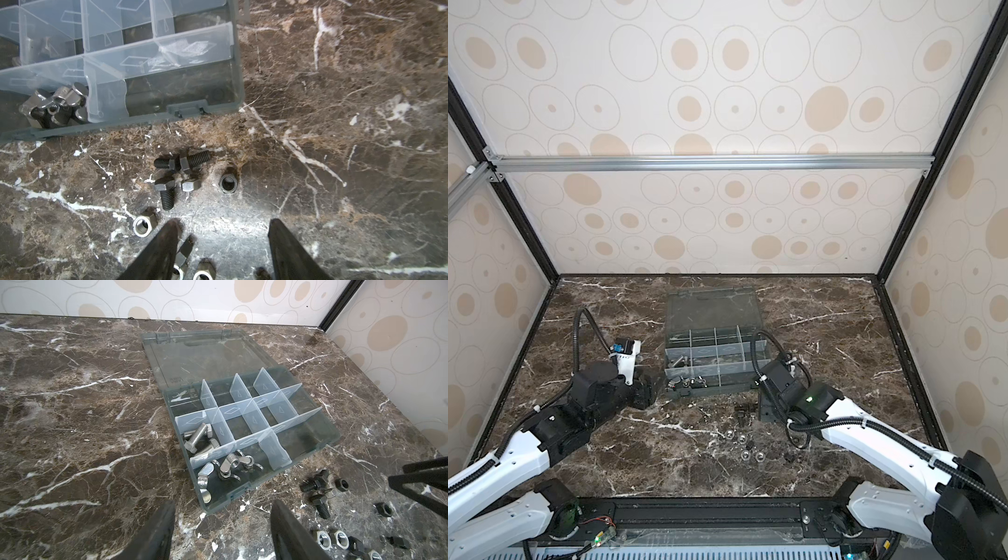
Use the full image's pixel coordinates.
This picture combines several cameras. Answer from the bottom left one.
Is the TCP nearer the organiser box @ (x=225, y=500) or the pale divider @ (x=275, y=449)?

organiser box

